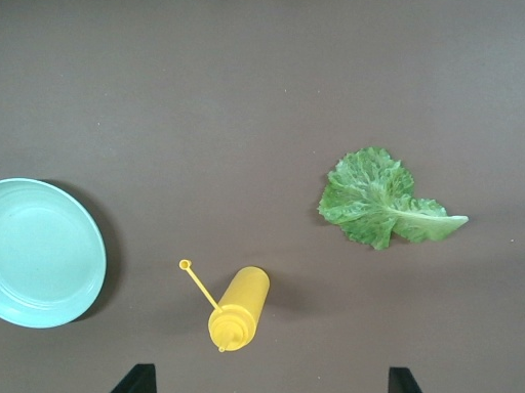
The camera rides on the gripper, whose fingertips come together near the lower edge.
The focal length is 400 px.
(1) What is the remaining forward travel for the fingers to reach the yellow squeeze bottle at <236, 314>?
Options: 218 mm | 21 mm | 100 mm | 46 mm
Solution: 218 mm
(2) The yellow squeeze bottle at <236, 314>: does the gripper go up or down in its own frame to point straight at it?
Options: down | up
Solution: down
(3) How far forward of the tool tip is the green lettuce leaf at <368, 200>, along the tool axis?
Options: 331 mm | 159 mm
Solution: 331 mm
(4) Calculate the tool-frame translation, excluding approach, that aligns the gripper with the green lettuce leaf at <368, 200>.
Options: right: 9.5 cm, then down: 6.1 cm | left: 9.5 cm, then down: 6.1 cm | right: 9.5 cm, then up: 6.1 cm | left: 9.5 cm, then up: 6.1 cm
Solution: right: 9.5 cm, then up: 6.1 cm
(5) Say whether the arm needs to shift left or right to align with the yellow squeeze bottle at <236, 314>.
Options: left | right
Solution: left
